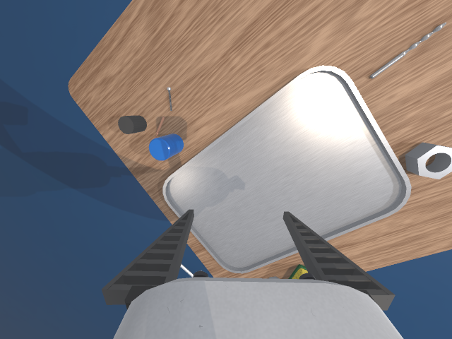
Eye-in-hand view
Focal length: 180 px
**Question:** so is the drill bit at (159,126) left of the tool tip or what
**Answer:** Yes

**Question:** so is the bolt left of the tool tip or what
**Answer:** Yes

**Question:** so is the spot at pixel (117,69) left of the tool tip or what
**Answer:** Yes

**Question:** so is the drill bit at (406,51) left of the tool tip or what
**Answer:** No

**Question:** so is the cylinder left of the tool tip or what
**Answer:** Yes

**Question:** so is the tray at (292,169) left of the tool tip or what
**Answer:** No

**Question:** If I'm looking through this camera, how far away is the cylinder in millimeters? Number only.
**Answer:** 201

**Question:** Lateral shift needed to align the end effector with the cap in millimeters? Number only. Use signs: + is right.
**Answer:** -124

